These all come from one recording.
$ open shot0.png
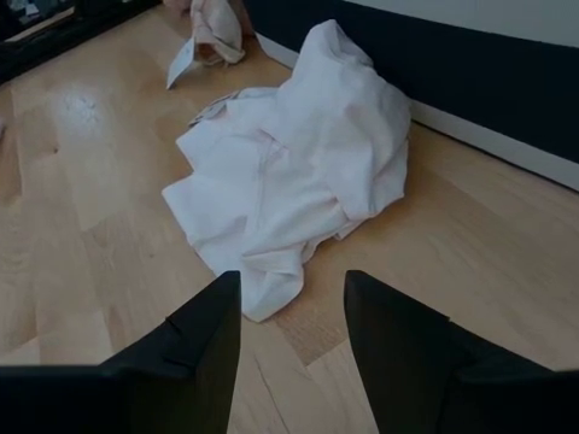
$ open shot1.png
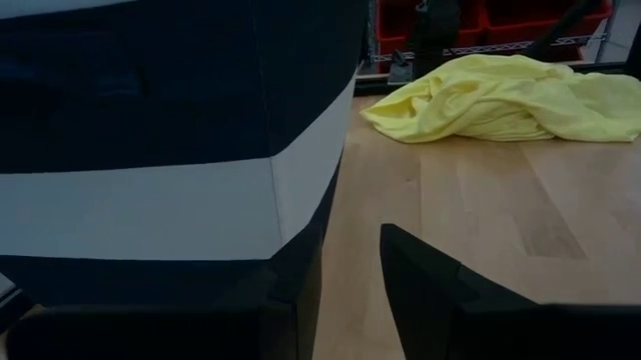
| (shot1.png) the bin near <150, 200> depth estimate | 0.167 metres |
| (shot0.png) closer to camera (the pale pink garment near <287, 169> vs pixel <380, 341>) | pixel <380, 341> |
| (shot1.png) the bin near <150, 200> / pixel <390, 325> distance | 0.186 metres |
